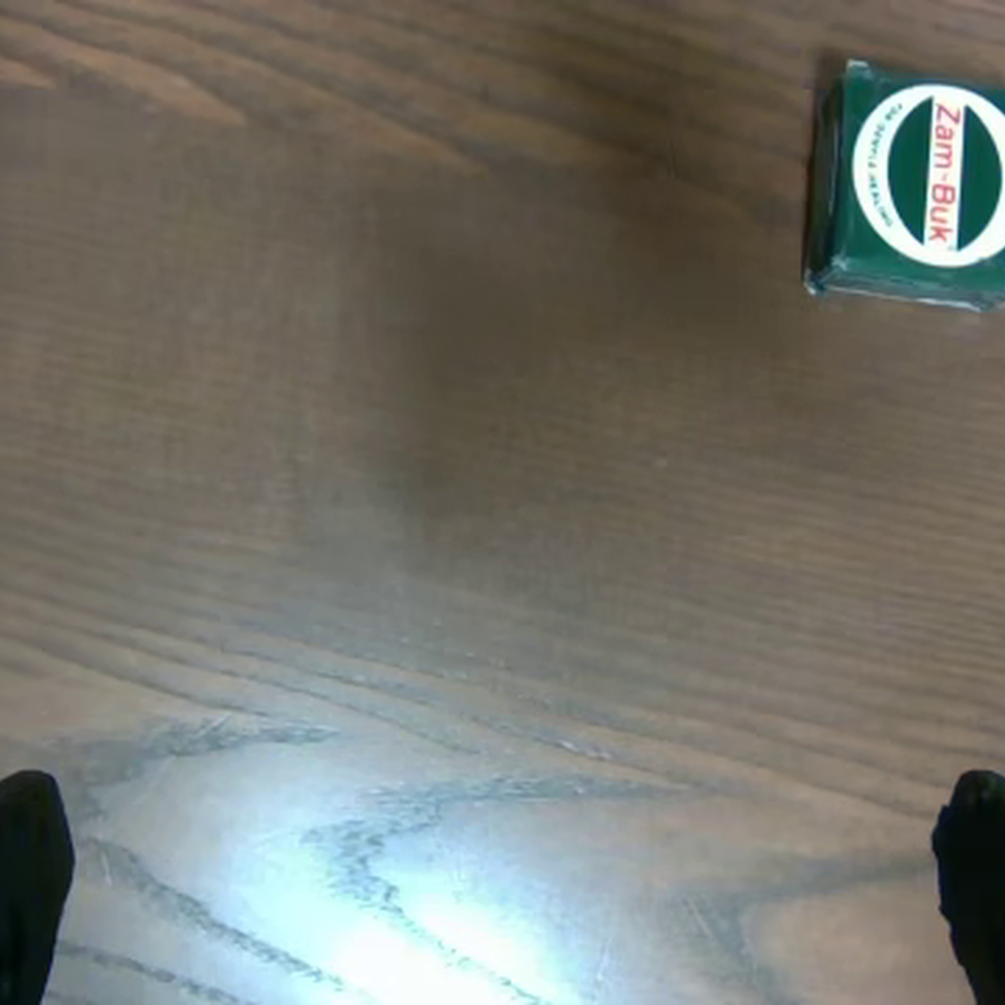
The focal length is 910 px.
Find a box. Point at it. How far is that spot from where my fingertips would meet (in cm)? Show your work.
Where the fingertips would meet: pixel (486, 824), depth ~ 9.5 cm
Box: pixel (925, 168), depth ~ 26.2 cm
Forward = object depth - fingertip depth = 26.2 - 9.5 = 16.7 cm
Right of the fingertips ~ 12.6 cm
Down from the fingertips ~ -13.1 cm
Straight-line distance = sqrt(forward**2 + right**2 + down**2) = sqrt(16.7**2 + 12.6**2 + (-13.1)**2) = 24.7 cm
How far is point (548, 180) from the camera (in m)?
0.289
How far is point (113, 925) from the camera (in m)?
0.270
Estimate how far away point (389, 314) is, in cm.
28.5
